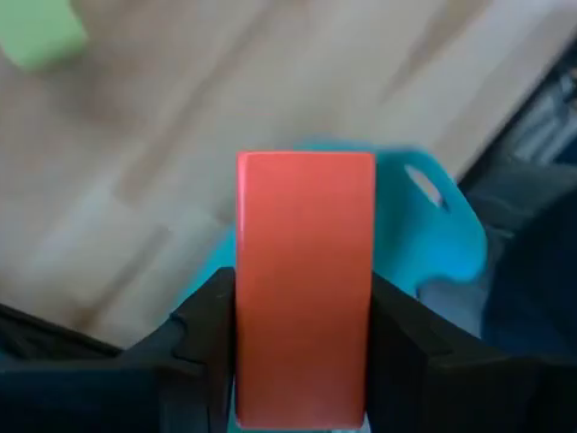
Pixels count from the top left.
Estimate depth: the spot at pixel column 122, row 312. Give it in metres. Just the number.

0.244

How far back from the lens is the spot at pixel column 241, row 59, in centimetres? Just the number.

21.9

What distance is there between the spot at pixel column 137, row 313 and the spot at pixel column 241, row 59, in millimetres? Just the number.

172

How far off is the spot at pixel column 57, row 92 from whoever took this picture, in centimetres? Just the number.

17.8

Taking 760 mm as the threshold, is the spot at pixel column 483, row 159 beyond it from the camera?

No

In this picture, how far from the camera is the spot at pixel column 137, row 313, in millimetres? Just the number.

250

